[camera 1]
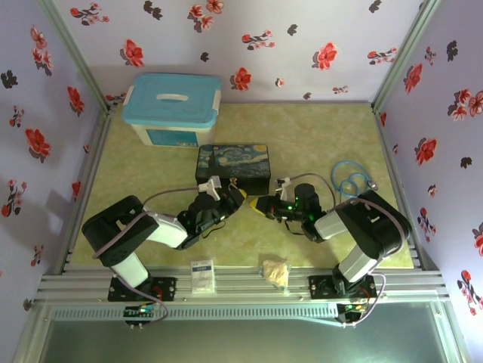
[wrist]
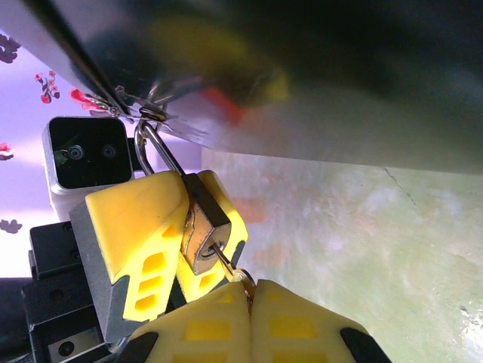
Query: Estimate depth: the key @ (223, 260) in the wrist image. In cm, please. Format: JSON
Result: {"value_cm": 10.6}
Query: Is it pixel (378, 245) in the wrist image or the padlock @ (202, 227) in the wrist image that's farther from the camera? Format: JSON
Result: {"value": "pixel (378, 245) in the wrist image"}
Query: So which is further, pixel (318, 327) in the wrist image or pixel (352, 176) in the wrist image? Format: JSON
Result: {"value": "pixel (352, 176) in the wrist image"}
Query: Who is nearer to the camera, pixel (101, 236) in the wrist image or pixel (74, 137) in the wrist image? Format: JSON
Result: {"value": "pixel (101, 236) in the wrist image"}
